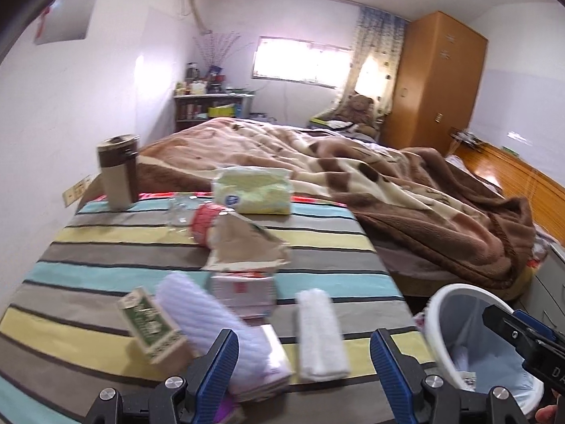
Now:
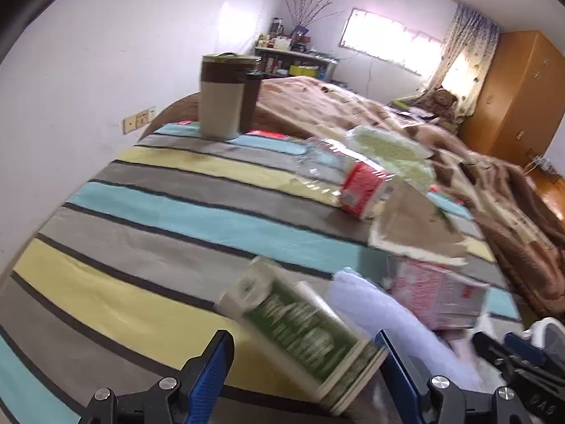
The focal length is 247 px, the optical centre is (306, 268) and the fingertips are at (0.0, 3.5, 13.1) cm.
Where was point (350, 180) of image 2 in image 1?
[195, 222]
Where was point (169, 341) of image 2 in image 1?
[90, 354]
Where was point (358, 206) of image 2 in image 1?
[204, 241]
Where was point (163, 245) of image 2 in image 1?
[83, 298]
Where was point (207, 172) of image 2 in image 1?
[110, 240]
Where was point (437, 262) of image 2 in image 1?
[254, 268]
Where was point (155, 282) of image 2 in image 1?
[80, 321]
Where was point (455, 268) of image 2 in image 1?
[273, 269]
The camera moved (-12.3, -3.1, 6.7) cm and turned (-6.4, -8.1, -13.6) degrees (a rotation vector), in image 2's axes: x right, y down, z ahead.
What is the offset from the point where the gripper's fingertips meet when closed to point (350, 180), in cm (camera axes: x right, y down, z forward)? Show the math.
In image 1: (195, 222)
Lens distortion: too large to triangulate
Estimated depth ≈ 22.5 cm
Right of the camera ≈ 4.3 cm
Down from the camera ≈ -8.5 cm
Offset = (right, down, depth) - fingertips = (4.3, -8.5, 22.5) - (0.0, 3.5, 13.1) = (4.3, -12.0, 9.4) cm
Between the fingers? no
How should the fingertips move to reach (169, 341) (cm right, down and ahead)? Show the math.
In image 1: (90, 354)
Lens distortion: too large to triangulate
Estimated depth ≈ 13.0 cm
Right of the camera ≈ -8.4 cm
Down from the camera ≈ 4.5 cm
Offset = (right, down, depth) - fingertips = (-8.4, 4.5, 13.0) - (0.0, 3.5, 13.1) = (-8.4, 1.0, -0.1) cm
Between the fingers? no
